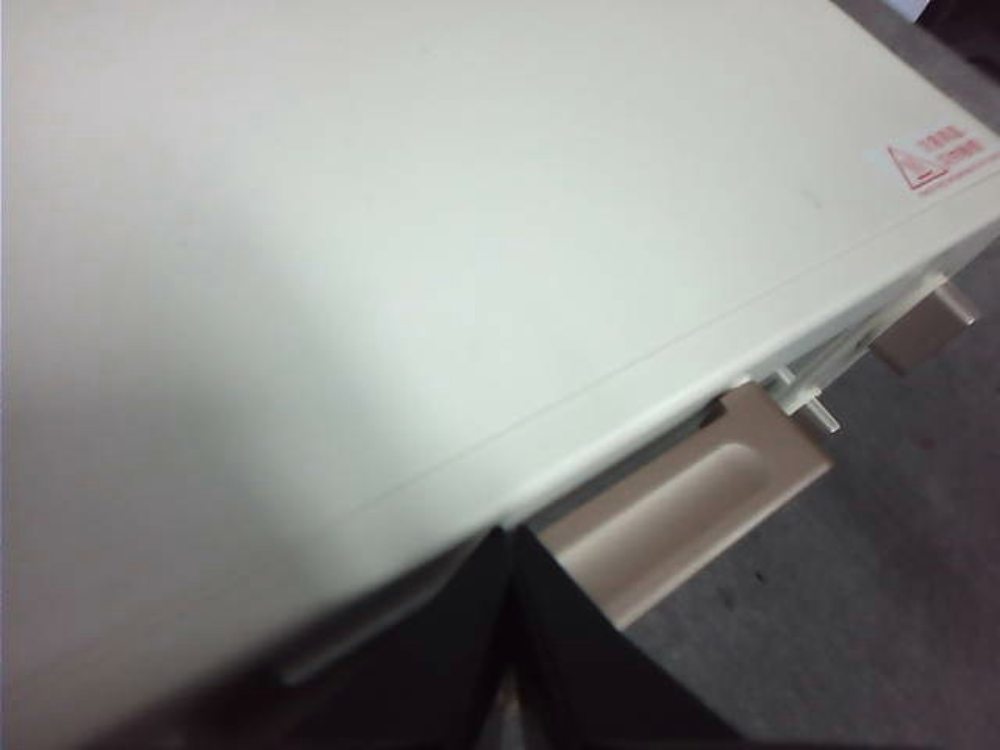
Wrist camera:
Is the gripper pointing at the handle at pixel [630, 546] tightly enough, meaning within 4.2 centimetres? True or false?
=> True.
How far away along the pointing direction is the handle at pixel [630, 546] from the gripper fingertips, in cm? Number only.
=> 0.9
